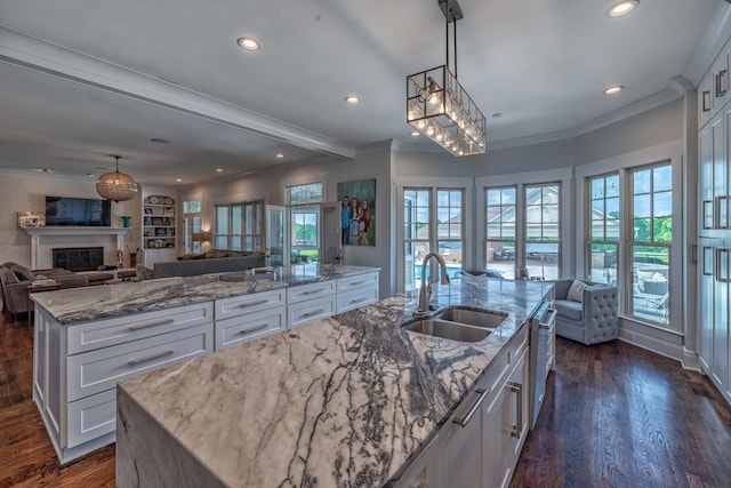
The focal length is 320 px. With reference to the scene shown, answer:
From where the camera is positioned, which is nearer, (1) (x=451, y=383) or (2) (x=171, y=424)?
(2) (x=171, y=424)

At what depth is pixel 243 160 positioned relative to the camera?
20.5 ft

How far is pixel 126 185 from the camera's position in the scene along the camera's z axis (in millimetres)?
5285

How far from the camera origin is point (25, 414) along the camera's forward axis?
2439 mm

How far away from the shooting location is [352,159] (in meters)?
5.50

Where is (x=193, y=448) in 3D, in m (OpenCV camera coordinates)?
(-0.39, 0.47, 0.74)

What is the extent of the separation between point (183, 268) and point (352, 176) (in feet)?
9.56

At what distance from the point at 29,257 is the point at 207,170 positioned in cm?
449

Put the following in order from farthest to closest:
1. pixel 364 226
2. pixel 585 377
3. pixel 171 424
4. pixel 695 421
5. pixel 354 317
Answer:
1. pixel 364 226
2. pixel 585 377
3. pixel 695 421
4. pixel 354 317
5. pixel 171 424

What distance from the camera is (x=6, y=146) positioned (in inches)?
203

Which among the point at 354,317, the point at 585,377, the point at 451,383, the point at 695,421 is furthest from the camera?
the point at 585,377

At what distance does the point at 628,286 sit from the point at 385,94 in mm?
3818

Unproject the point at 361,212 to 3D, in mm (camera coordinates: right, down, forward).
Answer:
(-66, -532, 5363)

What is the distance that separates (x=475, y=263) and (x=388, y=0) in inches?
164

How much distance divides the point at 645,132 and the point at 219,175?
7.92 m

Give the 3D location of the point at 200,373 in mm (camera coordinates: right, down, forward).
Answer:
(-585, 458, 1145)

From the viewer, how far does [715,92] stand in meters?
2.62

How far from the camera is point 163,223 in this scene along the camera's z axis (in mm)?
9609

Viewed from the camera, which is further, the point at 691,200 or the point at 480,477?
the point at 691,200

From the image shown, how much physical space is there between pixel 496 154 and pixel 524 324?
4.09m

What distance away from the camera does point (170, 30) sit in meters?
2.31

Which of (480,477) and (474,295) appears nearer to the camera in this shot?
(480,477)

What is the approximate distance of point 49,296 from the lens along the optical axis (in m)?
2.33
